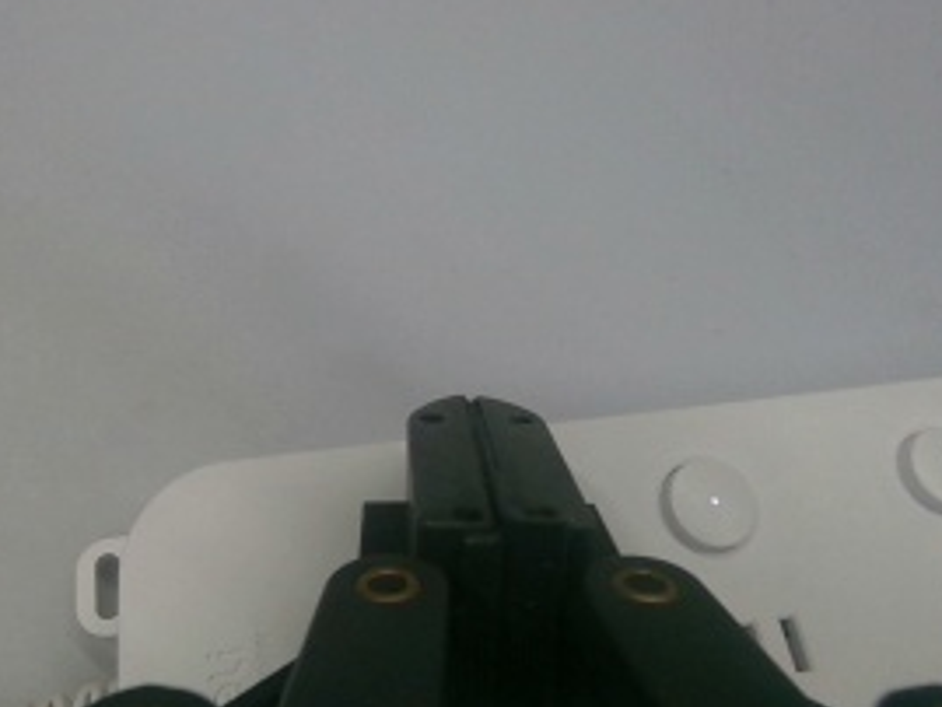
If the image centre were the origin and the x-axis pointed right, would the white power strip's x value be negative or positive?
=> positive
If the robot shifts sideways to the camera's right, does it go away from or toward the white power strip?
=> toward
